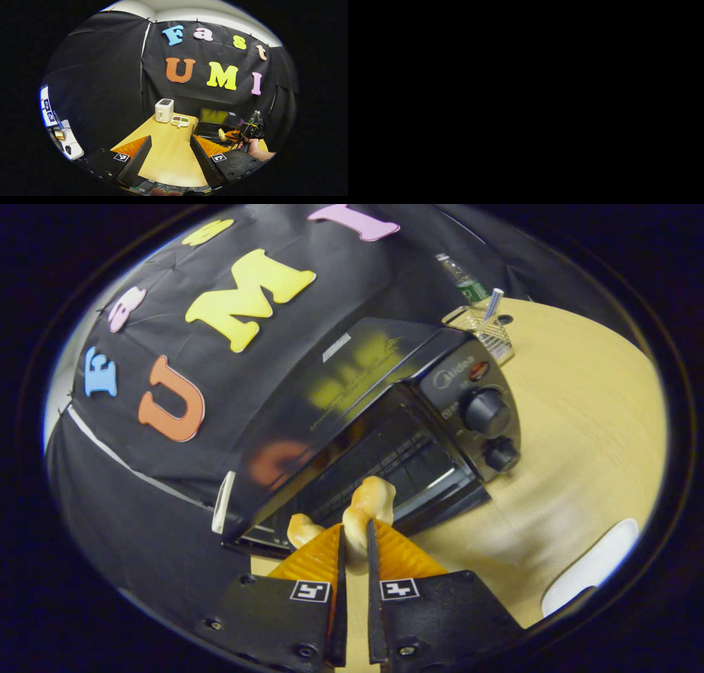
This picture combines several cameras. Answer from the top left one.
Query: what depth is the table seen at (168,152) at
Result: It's roughly 404 mm from the lens.
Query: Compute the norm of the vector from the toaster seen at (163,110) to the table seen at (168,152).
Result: About 351 mm, straight-line.
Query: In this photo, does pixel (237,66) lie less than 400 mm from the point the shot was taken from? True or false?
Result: False
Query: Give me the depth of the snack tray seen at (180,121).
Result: Roughly 735 mm from the viewpoint.
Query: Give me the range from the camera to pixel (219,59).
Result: Roughly 766 mm from the viewpoint.
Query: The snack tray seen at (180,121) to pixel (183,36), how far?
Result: It's about 1056 mm.
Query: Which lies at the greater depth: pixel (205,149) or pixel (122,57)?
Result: Pixel (122,57) is more distant.
